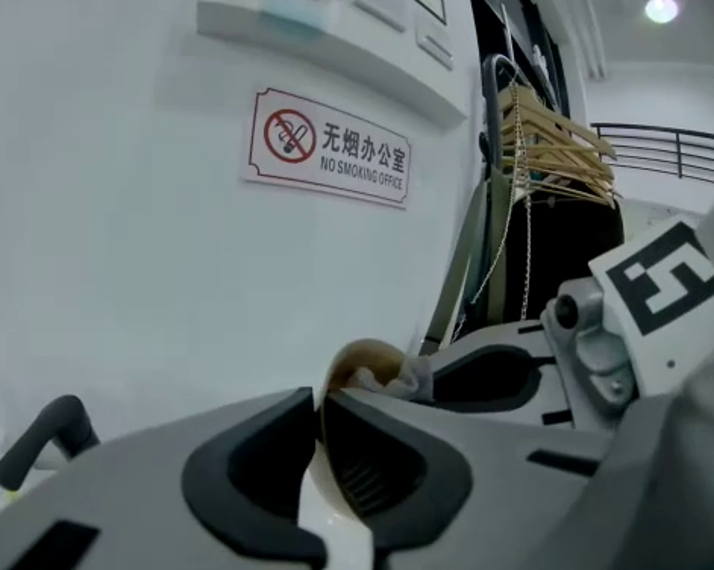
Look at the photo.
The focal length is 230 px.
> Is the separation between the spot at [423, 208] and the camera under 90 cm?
Yes.
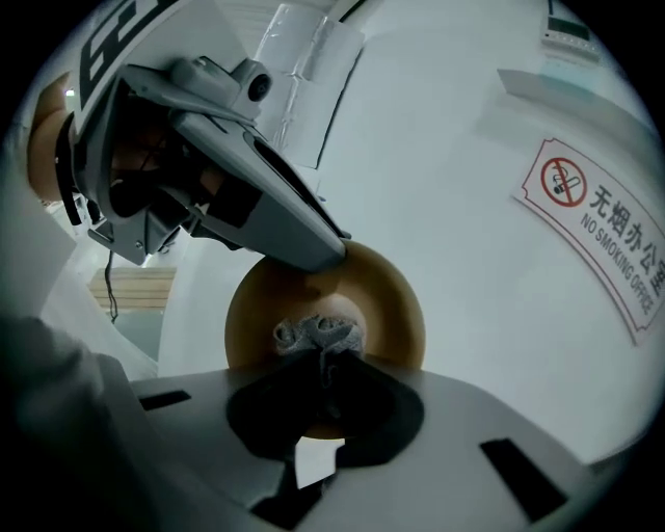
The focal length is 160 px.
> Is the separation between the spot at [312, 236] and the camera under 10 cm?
Yes.
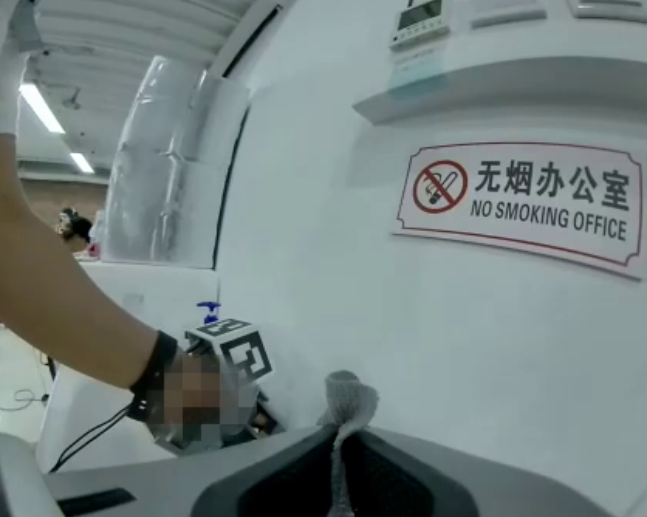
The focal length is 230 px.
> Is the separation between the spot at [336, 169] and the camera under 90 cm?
Yes.
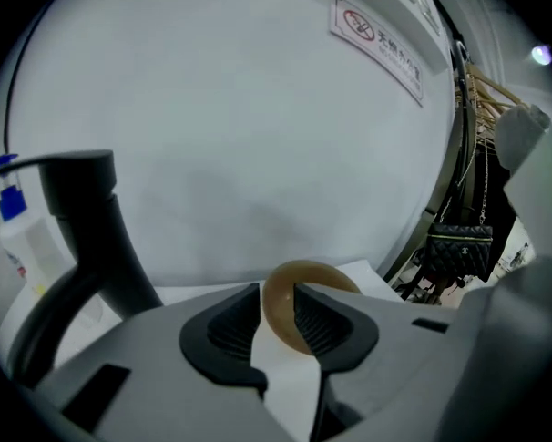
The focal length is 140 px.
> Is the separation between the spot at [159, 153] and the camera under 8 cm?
No.
